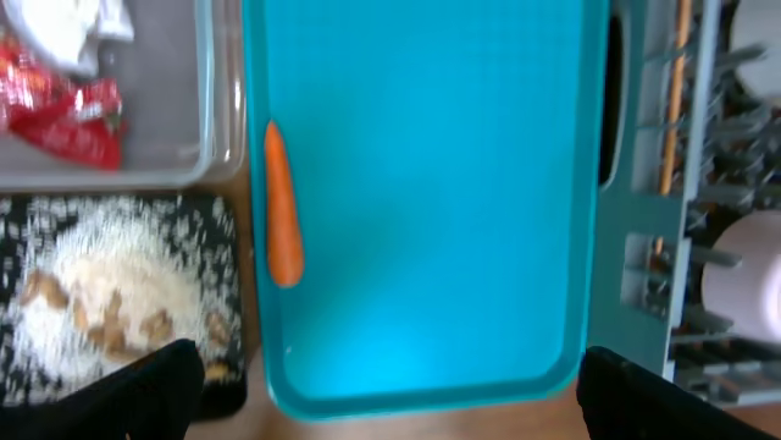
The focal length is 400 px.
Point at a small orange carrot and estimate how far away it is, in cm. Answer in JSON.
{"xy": [283, 232], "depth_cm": 31.6}
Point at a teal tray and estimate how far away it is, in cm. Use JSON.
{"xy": [430, 97], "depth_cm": 34.1}
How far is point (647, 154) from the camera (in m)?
0.32
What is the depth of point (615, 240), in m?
0.34
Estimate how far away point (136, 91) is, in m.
0.30
